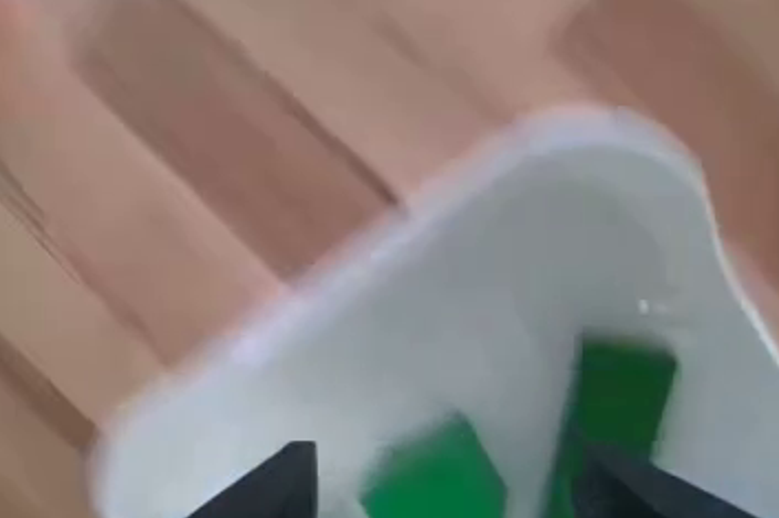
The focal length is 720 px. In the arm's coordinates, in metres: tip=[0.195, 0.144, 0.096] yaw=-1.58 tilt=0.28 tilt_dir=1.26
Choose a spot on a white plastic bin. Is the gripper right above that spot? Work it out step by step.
White plastic bin: pixel (555, 243)
Where the gripper would land: (520, 311)
Offset right in the image: about 0.008 m
Offset up in the image: about 0.019 m
Image right, in the arm's axes = (cos(yaw), sin(yaw)) = (cos(-1.58), sin(-1.58)) = (-0.009, -1.000)
Image up, in the arm's axes = (-sin(yaw), cos(yaw)) = (1.000, -0.009)
Move = offset right * image right + offset up * image up = 0.008 * (-0.009, -1.000) + 0.019 * (1.000, -0.009) = (0.019, -0.008) m
Goal = tip + move = (0.195, 0.144) + (0.019, -0.008) = (0.214, 0.136) m
Distance to move = sqrt(0.019^2 + (-0.008)^2) = 0.021 m
Lined up (within 0.02 m)? 0.021 >= 0.02, so no
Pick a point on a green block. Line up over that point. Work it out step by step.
Green block: pixel (431, 499)
Where the gripper would land: (520, 311)
Offset right in the image: about -0.020 m
Offset up in the image: about -0.050 m
Image right, in the arm's axes = (cos(yaw), sin(yaw)) = (cos(-1.58), sin(-1.58)) = (-0.009, -1.000)
Image up, in the arm's axes = (-sin(yaw), cos(yaw)) = (1.000, -0.009)
Move = offset right * image right + offset up * image up = -0.020 * (-0.009, -1.000) + (-0.050) * (1.000, -0.009) = (-0.050, 0.020) m
Goal = tip + move = (0.195, 0.144) + (-0.050, 0.020) = (0.145, 0.164) m
Distance to move = sqrt((-0.050)^2 + 0.020^2) = 0.054 m
Already lined up (within 0.02 m)? 0.054 >= 0.02, so no
